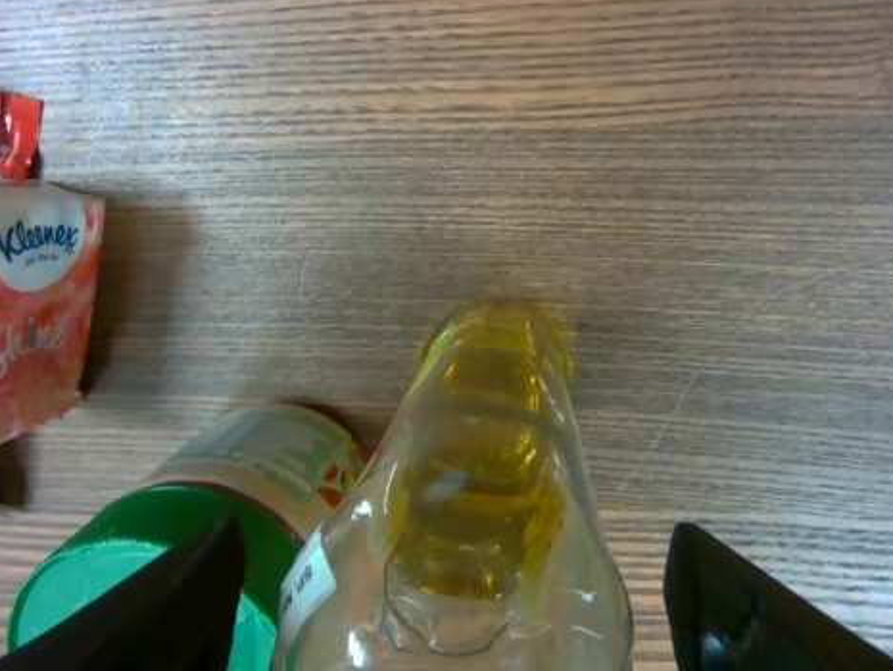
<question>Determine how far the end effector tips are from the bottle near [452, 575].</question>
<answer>about 2.4 cm</answer>
